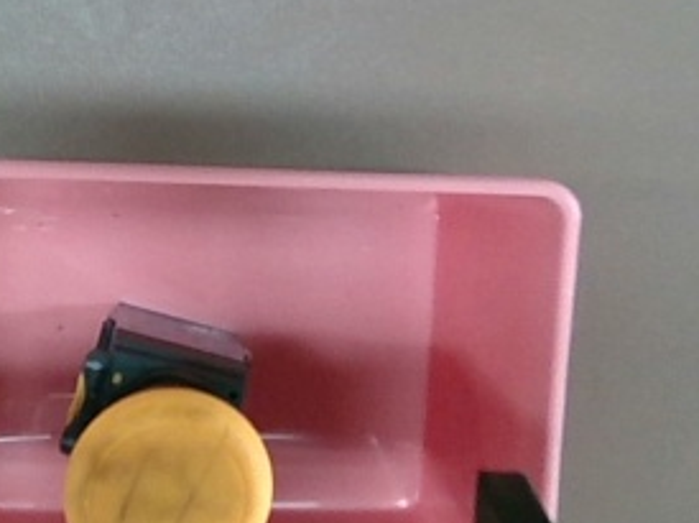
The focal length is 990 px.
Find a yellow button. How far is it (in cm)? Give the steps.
Position in the image: (169, 478)
Edges: (67, 491), (271, 491)
Apparent size = 271 - 67 = 204 px
Physical size ~ 3.8 cm
Depth = focal length * physical size / apparent size = 990 * 3.8 / 204 = 18.4 cm
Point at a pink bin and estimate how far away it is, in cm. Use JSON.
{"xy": [396, 304], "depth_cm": 26.6}
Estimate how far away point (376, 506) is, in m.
0.270
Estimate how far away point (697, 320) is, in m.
0.278
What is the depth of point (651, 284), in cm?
27.5
